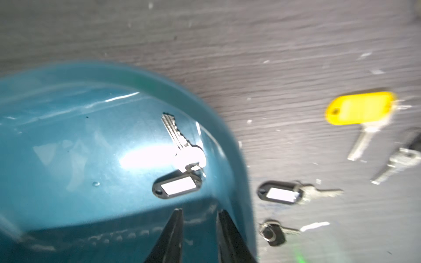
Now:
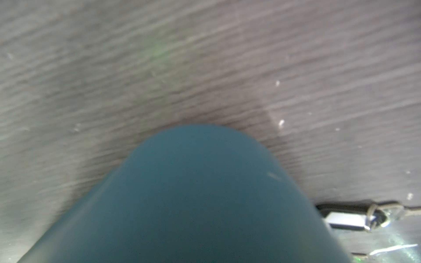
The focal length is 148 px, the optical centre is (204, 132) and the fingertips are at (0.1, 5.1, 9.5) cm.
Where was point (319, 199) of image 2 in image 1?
[267, 178]
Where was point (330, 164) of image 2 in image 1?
[274, 152]
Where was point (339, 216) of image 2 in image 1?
[277, 191]
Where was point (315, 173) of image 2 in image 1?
[267, 158]
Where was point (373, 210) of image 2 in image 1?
[297, 188]
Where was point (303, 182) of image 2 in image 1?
[259, 163]
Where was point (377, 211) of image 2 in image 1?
[300, 189]
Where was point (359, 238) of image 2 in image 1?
[293, 214]
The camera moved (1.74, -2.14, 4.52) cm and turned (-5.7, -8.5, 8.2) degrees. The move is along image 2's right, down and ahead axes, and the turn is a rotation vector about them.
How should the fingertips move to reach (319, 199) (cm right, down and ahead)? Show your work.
Match in image 1: (267, 178)
Lens distortion: small
Corrected for the turn = (267, 178) rotated by (5.7, 8.5, -8.2) degrees = (298, 154)
Parallax in y = 154 - 199 = -45 px
Pixels from centre = 154 - 132 = 22 px
Depth = (focal length × move down - pixels from centre × move ahead) / parallax = (148 × (-2.14) - 22 × 4.52) / (-45) = (-316.72 - 99.44) / (-45) = -416.16 / (-45) = 9.2 cm
Right of the camera ≈ 7.2 cm
Down from the camera ≈ 4.0 cm
From the fingertips = (right, down, depth) - fingertips = (7.2, 4.0, 9.2) - (0.1, 5.1, 9.5) = (7.1, -1.1, -0.3) cm
Would closing now pinch that exact spot? no
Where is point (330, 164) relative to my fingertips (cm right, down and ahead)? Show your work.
Match in image 1: (274, 152)
Lens distortion: small
Corrected for the turn = (274, 152) rotated by (5.7, 8.5, -8.2) degrees = (304, 126)
Parallax in y = 126 - 164 = -38 px
Pixels from centre = 126 - 132 = -6 px
Depth = (focal length × move down - pixels from centre × move ahead) / parallax = (148 × (-2.14) - (-6) × 4.52) / (-38) = (-316.72 - (-27.12)) / (-38) = -289.6 / (-38) = 7.6 cm
Right of the camera = (x - centre x) × depth / focal length = (330 - 204) × 7.6 / 148 = 6.5 cm
Down from the camera = (y - centre y) × depth / focal length = (164 - 132) × 7.6 / 148 = 1.6 cm
From the fingertips = (right, down, depth) - fingertips = (6.5, 1.6, 7.6) - (0.1, 5.1, 9.5) = (6.4, -3.5, -1.9) cm
Would closing now pinch that exact spot? no
